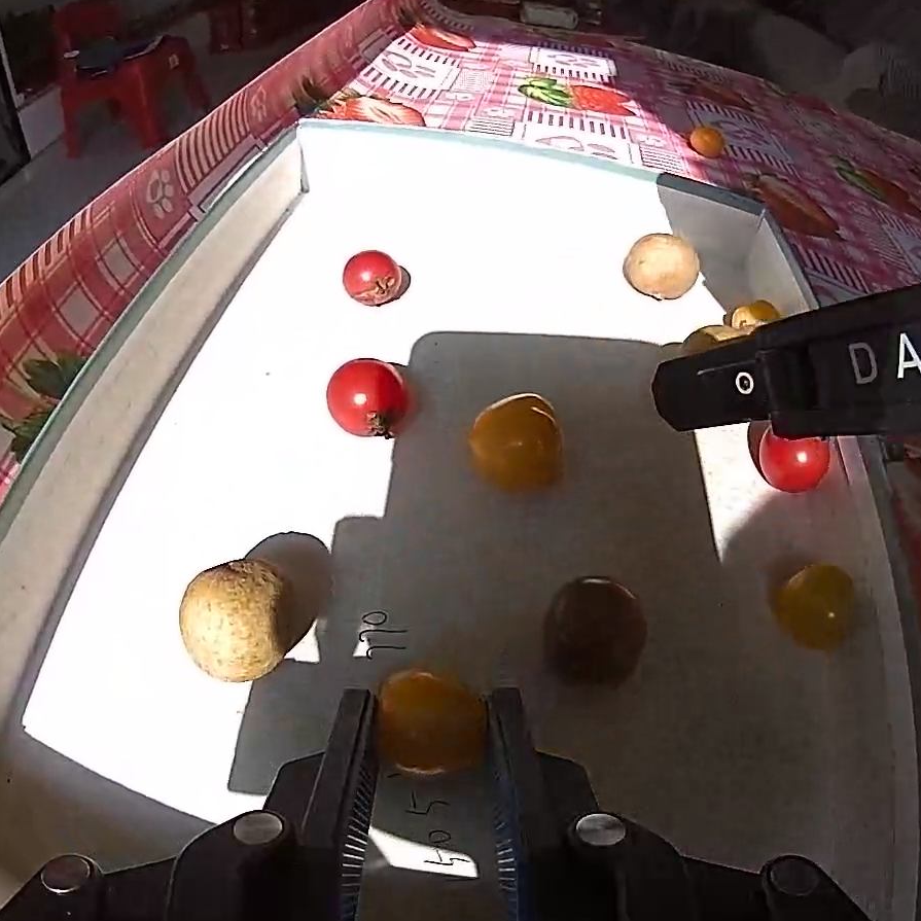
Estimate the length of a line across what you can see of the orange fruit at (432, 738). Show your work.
Actual size ≈ 1.9 cm
Opposite edges: (432, 673), (432, 776)
Size in the image = 776 − 673 = 103 px
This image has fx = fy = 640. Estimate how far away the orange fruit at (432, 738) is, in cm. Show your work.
Distance = focal length × actual size / size in the image = 640 × 1.9 / 103 = 11.8 cm
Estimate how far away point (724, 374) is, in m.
0.12
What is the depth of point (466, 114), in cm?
32.7
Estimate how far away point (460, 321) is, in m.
0.20
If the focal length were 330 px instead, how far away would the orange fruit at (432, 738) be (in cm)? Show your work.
Distance = focal length × actual size / size in the image = 330 × 1.9 / 103 = 6.1 cm
